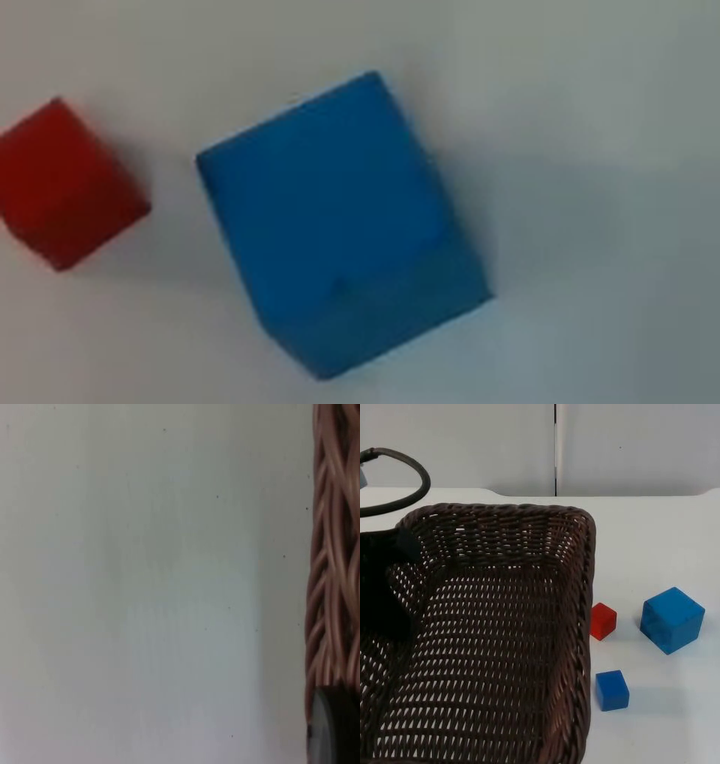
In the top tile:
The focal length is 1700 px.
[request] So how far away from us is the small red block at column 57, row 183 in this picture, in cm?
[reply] It's 43.6 centimeters away.
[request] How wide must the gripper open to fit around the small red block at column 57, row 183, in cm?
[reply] 3.2 centimeters
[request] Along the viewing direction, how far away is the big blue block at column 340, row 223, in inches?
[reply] The big blue block at column 340, row 223 sits about 15.7 inches away.
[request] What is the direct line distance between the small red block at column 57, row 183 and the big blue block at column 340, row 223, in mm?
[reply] Just about 86 millimeters.
